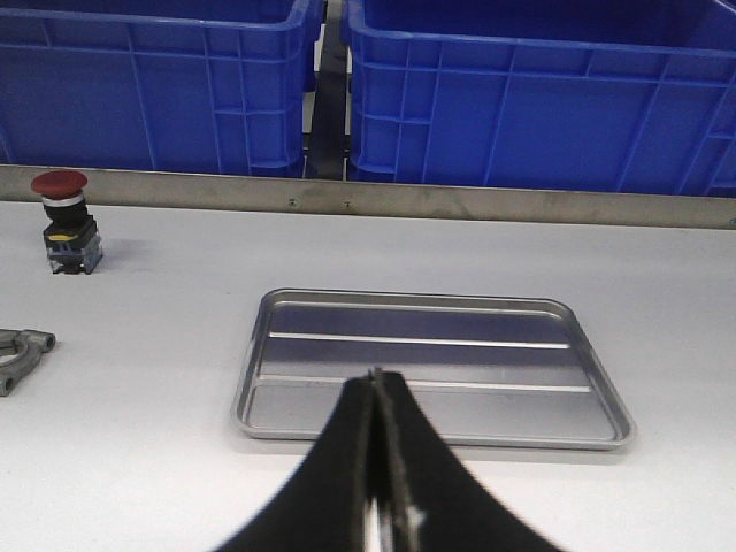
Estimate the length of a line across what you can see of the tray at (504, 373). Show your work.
Actual size ≈ 23.5 cm
Edge pixels: (245, 362), (606, 375)
Apparent size = √((606 - 245)² + (375 - 362)²) = 361 px
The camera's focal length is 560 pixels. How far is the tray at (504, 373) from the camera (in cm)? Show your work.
Depth = focal length × actual size / apparent size = 560 × 23.5 / 361 = 36.5 cm
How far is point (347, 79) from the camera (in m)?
0.771
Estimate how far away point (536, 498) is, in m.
0.299
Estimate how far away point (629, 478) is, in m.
0.312
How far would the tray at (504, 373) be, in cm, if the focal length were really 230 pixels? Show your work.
Depth = focal length × actual size / apparent size = 230 × 23.5 / 361 = 15.0 cm
